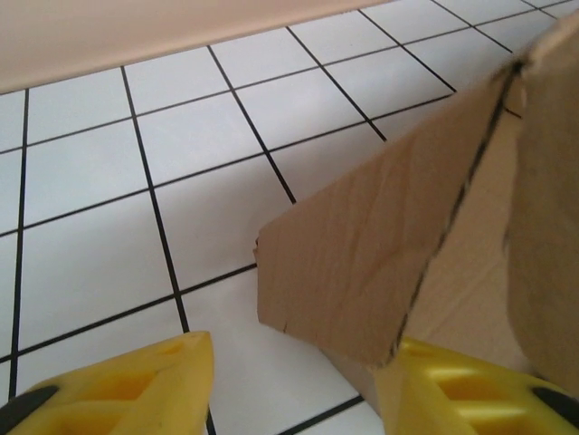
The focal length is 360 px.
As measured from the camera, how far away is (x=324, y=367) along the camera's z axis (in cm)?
20.3

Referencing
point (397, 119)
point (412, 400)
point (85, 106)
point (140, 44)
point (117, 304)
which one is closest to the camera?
point (412, 400)

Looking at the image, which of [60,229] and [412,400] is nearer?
[412,400]

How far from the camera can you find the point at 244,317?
22.2 cm

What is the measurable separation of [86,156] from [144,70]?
13.5cm

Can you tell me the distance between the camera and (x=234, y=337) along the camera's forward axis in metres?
0.215

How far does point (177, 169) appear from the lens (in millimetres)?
300

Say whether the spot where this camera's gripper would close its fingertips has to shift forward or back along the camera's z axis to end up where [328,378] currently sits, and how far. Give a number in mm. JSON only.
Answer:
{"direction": "forward", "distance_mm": 105}

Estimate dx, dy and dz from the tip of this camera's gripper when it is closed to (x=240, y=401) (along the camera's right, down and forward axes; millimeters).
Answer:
(-27, 64, 100)

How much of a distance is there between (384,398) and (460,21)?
48.4 centimetres

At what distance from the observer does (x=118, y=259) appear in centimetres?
25.0

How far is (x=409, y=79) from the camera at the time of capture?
1.195ft

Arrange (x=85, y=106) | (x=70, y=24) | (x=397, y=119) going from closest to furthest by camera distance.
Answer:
(x=397, y=119), (x=85, y=106), (x=70, y=24)

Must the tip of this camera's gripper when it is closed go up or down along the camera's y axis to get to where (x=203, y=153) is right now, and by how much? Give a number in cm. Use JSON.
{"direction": "up", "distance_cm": 9.1}

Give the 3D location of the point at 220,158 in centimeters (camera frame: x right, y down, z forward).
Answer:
(-5.8, -5.2, 30.6)

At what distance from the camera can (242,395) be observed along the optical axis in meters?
0.195

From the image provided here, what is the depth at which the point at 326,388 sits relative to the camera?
0.642 feet

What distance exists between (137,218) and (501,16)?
1.568 ft

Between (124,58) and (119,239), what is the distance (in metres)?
0.274

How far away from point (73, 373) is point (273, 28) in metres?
0.455

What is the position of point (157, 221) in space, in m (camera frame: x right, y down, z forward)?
(-0.098, 0.002, 0.269)

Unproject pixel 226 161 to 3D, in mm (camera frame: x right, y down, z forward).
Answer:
(-52, -49, 303)

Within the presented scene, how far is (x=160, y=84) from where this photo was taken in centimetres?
37.3

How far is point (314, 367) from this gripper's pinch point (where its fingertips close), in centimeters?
12.1

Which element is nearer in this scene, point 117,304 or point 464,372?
point 464,372

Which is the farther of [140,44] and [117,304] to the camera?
[140,44]

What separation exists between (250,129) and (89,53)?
0.240 m
